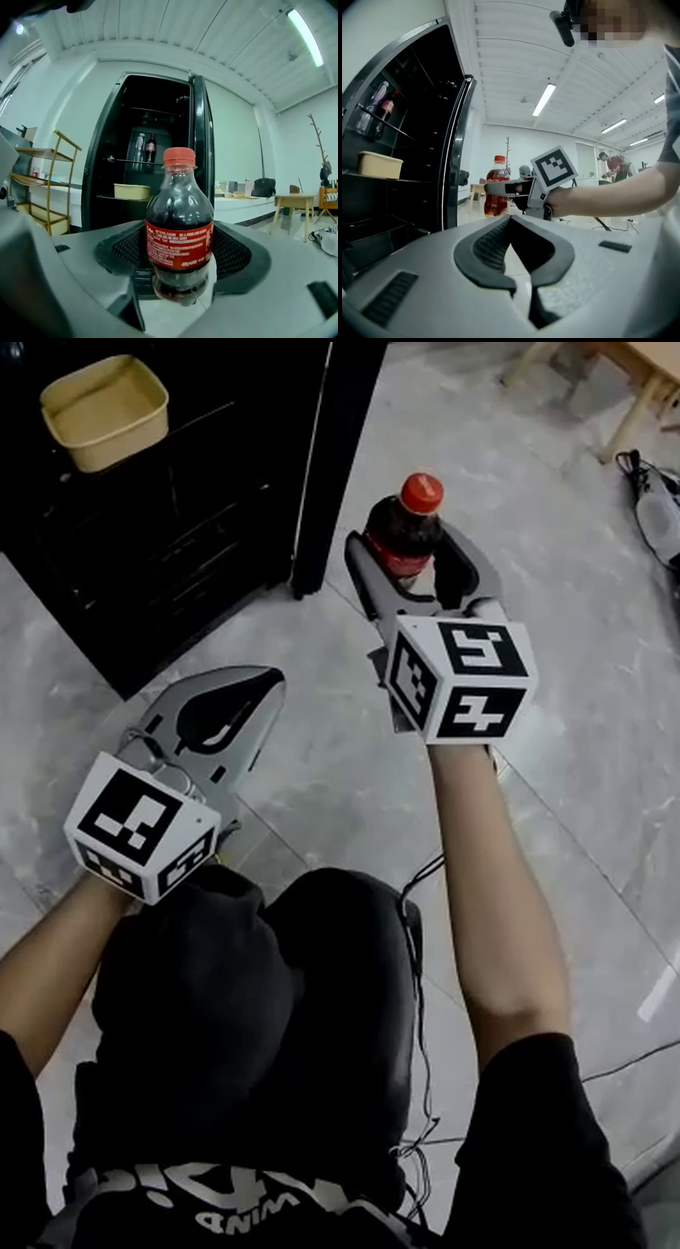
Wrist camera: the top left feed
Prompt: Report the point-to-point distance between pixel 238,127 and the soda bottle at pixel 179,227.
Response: 81.4 inches

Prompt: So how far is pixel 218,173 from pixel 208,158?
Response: 43.4 inches

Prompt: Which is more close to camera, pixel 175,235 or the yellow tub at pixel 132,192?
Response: Pixel 175,235

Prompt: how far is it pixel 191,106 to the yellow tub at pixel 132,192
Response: 16.8 inches

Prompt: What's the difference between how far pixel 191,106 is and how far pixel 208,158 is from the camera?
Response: 3.9 inches

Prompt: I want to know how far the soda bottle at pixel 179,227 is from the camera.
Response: 2.2 inches

